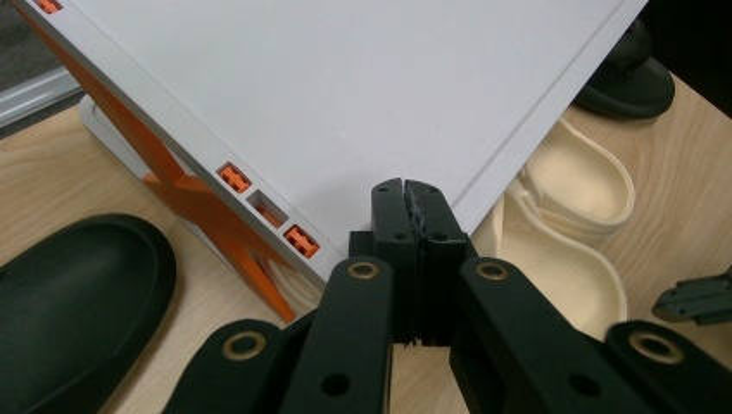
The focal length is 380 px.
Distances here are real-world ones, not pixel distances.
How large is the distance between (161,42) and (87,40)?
0.020 meters

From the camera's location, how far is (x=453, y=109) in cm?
13.6

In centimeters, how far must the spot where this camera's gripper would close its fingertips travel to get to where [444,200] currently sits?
2.2

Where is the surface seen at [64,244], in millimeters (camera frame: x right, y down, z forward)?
(-181, 22, 223)

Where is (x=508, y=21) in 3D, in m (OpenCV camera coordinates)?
(0.062, -0.081, 0.161)

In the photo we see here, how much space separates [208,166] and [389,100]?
0.211 feet

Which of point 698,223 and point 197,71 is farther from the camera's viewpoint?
point 698,223

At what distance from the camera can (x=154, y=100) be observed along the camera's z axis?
11.1cm

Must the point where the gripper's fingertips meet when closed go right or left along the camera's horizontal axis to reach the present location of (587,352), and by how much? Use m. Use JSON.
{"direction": "right", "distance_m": 0.022}

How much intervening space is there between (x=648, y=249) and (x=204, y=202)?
380 millimetres

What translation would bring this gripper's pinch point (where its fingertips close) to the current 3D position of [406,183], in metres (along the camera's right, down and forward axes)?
(0.001, -0.008, -0.012)

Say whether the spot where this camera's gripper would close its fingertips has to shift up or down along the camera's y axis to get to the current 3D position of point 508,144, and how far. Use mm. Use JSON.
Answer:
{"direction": "up", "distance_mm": 24}

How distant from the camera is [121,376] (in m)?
0.211

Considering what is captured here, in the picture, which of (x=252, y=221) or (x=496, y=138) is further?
(x=496, y=138)

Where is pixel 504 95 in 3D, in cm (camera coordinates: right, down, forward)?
(5.3, -4.3, 14.3)

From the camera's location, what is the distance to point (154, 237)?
0.784ft

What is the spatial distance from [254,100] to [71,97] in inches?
41.94

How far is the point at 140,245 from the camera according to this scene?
0.758 feet

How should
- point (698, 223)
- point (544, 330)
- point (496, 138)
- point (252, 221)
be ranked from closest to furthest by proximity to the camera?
point (544, 330) → point (252, 221) → point (496, 138) → point (698, 223)

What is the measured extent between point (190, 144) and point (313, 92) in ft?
0.141

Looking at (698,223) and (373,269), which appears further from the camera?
(698,223)

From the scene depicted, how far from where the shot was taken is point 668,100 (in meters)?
0.400

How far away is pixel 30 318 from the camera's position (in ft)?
0.673

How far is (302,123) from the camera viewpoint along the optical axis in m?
0.121

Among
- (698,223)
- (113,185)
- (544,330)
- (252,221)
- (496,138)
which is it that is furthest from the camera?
(698,223)

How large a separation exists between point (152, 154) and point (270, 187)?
78mm

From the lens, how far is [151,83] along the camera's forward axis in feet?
0.368
